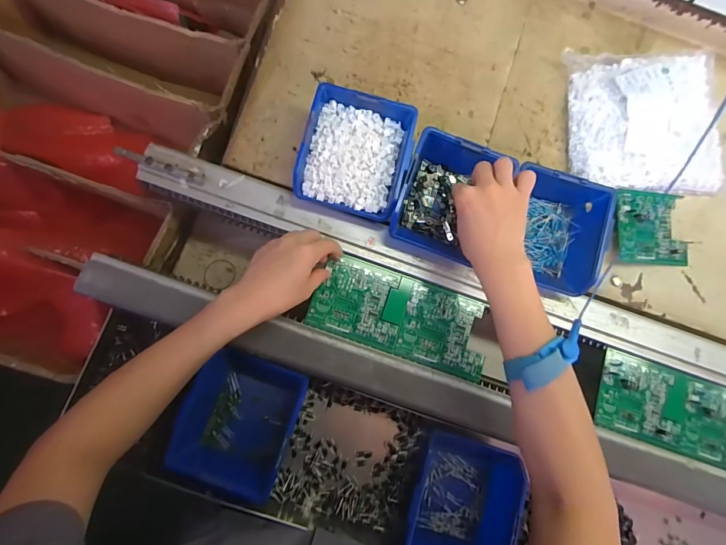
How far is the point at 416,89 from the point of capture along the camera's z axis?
0.510 m

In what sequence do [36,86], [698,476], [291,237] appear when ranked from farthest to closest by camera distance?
[36,86] > [698,476] > [291,237]

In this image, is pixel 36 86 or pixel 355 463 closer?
pixel 355 463

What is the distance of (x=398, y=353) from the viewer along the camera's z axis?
0.460 m

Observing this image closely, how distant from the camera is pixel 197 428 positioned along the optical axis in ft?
1.418

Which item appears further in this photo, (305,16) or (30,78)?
(30,78)

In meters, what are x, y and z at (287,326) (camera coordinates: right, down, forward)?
(-0.087, 0.061, 0.443)

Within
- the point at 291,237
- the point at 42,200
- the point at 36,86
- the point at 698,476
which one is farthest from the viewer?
the point at 36,86

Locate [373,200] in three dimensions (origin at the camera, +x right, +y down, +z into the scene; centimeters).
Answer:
(1.2, -8.5, 45.3)

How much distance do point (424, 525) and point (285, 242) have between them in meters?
0.375

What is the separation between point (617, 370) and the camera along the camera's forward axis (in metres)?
0.480

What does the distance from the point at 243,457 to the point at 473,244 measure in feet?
1.179

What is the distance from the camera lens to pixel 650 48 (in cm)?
53.6

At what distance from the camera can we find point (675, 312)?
1.670 feet

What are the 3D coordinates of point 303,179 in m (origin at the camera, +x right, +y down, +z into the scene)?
(-0.069, -0.106, 0.445)

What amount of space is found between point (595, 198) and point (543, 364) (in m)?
0.256

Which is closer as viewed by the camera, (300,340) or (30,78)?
(300,340)

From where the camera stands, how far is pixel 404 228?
1.553 ft

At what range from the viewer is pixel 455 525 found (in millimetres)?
475

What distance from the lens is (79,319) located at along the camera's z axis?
53.8 cm

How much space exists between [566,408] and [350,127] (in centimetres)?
35.8

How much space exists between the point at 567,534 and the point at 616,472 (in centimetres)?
20.6

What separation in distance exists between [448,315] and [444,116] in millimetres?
257
